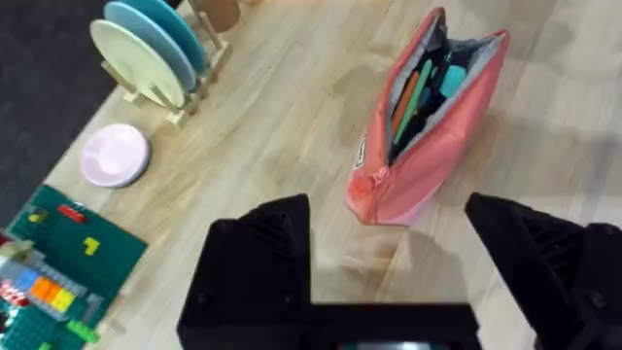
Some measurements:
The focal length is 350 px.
What's the distance from my viewpoint to the point at x=15, y=155? [cm] Number only.
=> 146.8
Tell me the distance from the viewpoint to the point at x=563, y=29. [cm] Number only.
=> 43.0
Using depth, how far is the point at x=354, y=276 from the point at x=175, y=275? [cm] Number only.
=> 19.0
How far is the point at x=190, y=30 from me, looking through this camera? [cm] Number only.
=> 36.5
Does the gap between the lens and the point at x=354, y=276 exceed 60 centimetres?
=> No
